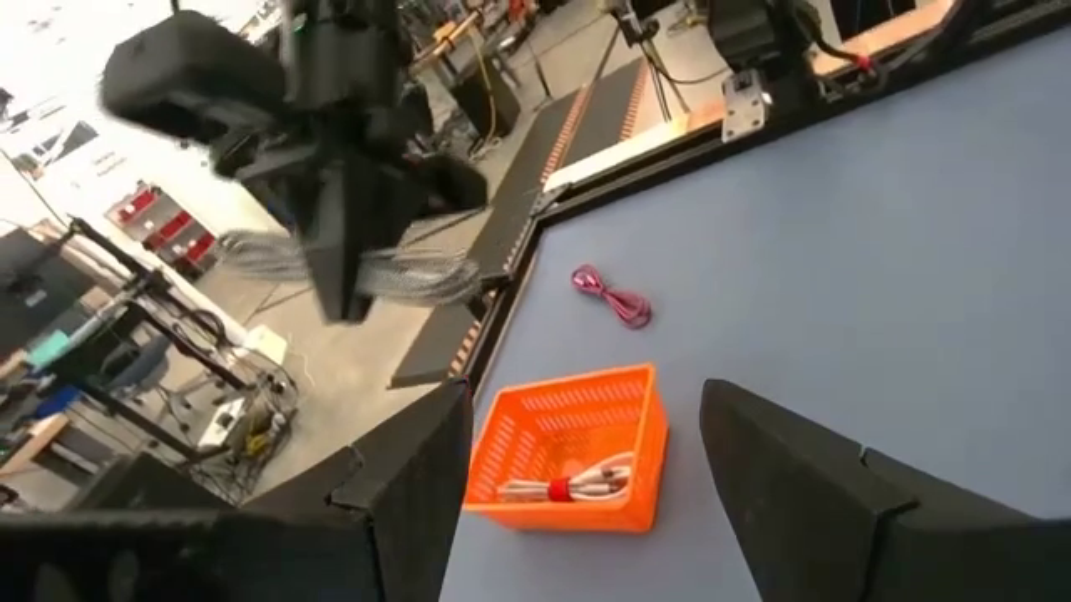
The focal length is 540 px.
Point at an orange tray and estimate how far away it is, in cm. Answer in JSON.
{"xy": [569, 450], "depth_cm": 46.9}
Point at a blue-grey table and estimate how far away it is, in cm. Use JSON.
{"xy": [871, 251], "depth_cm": 43.2}
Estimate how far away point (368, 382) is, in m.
2.850
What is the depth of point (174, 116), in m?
0.197
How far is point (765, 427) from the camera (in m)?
0.083
